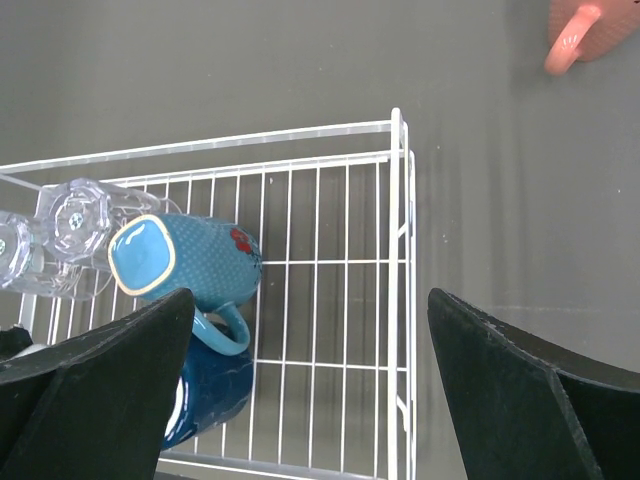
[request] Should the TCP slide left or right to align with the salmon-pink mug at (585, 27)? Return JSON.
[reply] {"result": "right"}
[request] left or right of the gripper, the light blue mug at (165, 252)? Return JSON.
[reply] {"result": "left"}
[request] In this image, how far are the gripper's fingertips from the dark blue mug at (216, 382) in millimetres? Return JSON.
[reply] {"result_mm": 181}
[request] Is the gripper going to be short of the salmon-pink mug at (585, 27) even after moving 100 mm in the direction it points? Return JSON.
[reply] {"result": true}
